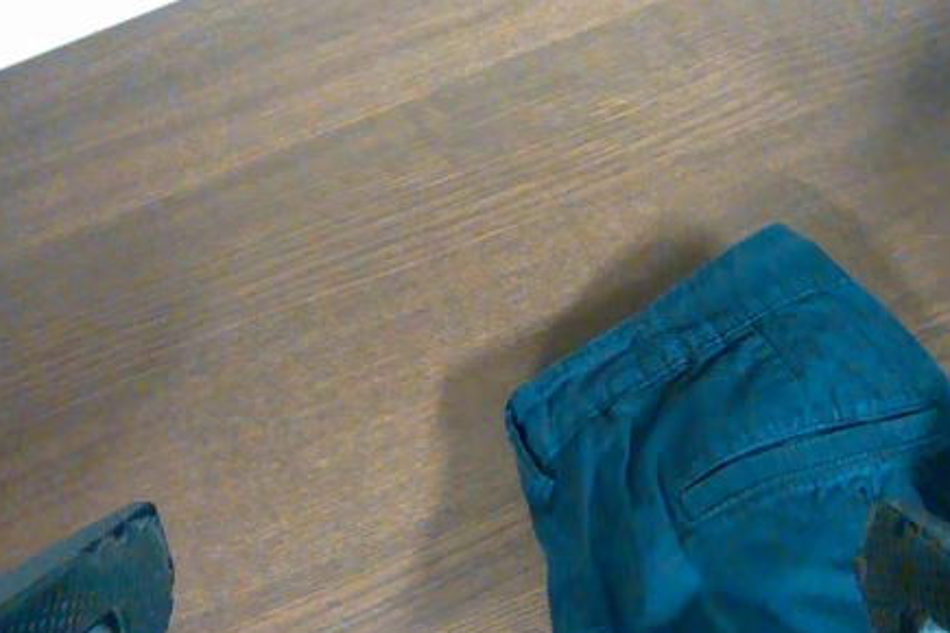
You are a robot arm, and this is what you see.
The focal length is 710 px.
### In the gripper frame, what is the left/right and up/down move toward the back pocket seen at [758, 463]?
Right: 4.0 inches; down: 5.1 inches

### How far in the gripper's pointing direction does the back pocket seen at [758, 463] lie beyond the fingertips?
6.7 inches

